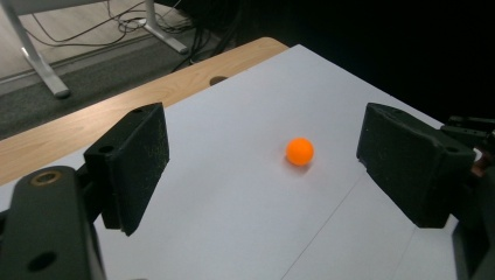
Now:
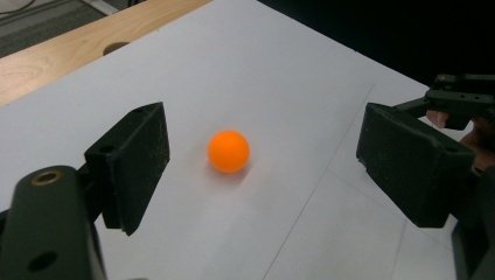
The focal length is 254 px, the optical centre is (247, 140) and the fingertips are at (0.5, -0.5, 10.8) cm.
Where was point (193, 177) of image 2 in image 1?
[274, 166]
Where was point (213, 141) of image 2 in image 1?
[290, 144]
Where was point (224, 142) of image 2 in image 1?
[297, 145]
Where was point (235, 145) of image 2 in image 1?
[304, 147]
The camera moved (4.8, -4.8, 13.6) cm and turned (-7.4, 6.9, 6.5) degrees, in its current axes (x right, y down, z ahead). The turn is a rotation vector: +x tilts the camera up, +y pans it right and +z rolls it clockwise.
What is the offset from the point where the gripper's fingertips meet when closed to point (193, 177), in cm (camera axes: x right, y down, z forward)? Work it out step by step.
Same point in image 1: (274, 166)
Lens distortion: small
With the camera's turn undone = (274, 166) rotated by (7.4, -6.9, -6.5) degrees = (244, 132)
Shift in x = 244 - 193 = 51 px
Pixels from centre = 244 - 247 = -3 px
Depth = (focal length * move right - pixels from centre * move ahead) / shift = (254 * 4.8 - (-3) * 13.6) / 51 = (1219.2 - (-40.8)) / 51 = 1260 / 51 = 24.7 cm
Right of the camera = (x - centre x) * depth / focal length = (193 - 247) * 24.7 / 254 = -5.3 cm
Down from the camera = (y - centre y) * depth / focal length = (177 - 140) * 24.7 / 254 = 3.6 cm
From the fingertips = (right, down, depth) - fingertips = (-5.3, 3.6, 24.7) - (0.5, -0.5, 10.8) = (-5.8, 4.1, 13.9) cm
Would the fingertips close on that exact spot? no
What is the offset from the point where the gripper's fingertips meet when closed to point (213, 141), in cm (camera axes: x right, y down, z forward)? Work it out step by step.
Same point in image 1: (290, 144)
Lens distortion: small
With the camera's turn undone = (290, 144) rotated by (7.4, -6.9, -6.5) degrees = (258, 108)
Shift in x = 258 - 213 = 45 px
Pixels from centre = 258 - 247 = 11 px
Depth = (focal length * move right - pixels from centre * move ahead) / shift = (254 * 4.8 - 11 * 13.6) / 45 = (1219.2 - 149.6) / 45 = 1069.6 / 45 = 23.8 cm
Right of the camera = (x - centre x) * depth / focal length = (213 - 247) * 23.8 / 254 = -3.2 cm
Down from the camera = (y - centre y) * depth / focal length = (141 - 140) * 23.8 / 254 = 0.1 cm
From the fingertips = (right, down, depth) - fingertips = (-3.2, 0.1, 23.8) - (0.5, -0.5, 10.8) = (-3.7, 0.6, 13.0) cm
Would the fingertips close on that exact spot? no
